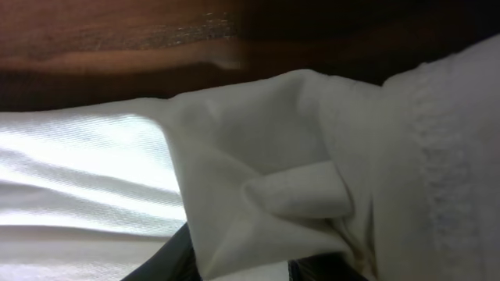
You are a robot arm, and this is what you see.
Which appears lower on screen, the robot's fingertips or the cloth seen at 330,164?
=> the robot's fingertips
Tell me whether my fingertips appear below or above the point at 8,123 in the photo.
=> below
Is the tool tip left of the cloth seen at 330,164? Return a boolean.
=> true
